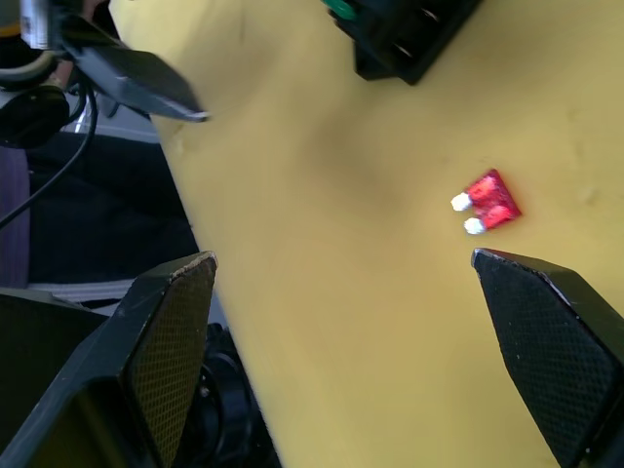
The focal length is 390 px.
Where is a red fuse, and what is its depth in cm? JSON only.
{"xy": [488, 195], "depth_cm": 13.4}
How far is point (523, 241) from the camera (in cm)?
12.5
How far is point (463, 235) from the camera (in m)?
0.14
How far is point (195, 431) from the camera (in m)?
0.28
